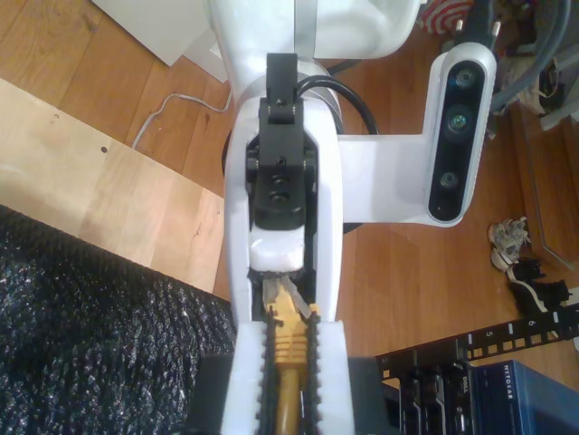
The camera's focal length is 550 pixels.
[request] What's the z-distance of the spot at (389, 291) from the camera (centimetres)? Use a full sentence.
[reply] In this image, the depth of the spot at (389, 291) is roughly 221.6 centimetres.
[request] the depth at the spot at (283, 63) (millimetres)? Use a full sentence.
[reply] The distance between the lens and the spot at (283, 63) is 229 millimetres.
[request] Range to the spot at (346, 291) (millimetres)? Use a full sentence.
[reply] The spot at (346, 291) lies at roughly 2045 millimetres from the camera.
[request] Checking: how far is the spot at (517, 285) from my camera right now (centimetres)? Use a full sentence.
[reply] Relative to the camera, the spot at (517, 285) sits at a depth of 288.3 centimetres.
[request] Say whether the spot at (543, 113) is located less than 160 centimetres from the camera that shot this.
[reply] no
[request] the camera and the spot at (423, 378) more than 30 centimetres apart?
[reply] yes
